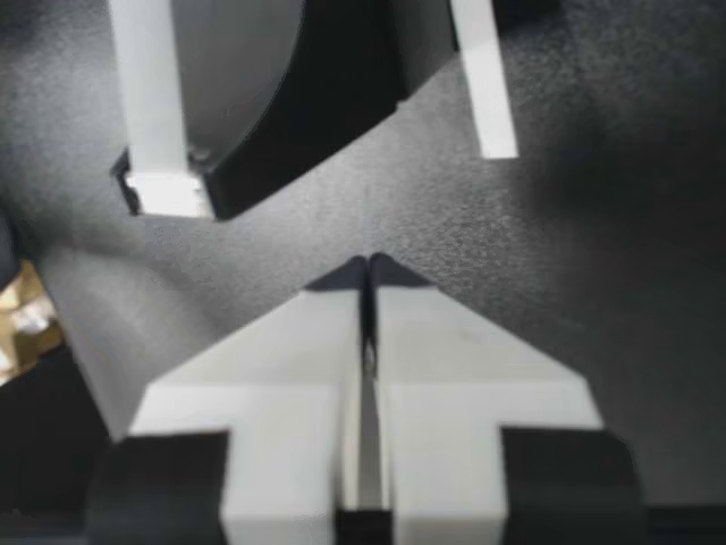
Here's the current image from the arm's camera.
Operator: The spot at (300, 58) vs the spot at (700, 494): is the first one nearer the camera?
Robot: Yes.
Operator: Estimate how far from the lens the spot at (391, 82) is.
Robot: 13.6 centimetres.
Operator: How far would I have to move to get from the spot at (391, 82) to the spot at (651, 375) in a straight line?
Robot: 8.4 centimetres.
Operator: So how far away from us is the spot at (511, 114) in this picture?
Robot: 15.0 centimetres.
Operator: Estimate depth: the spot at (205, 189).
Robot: 12.0 centimetres.
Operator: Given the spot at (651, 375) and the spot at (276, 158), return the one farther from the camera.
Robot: The spot at (651, 375).
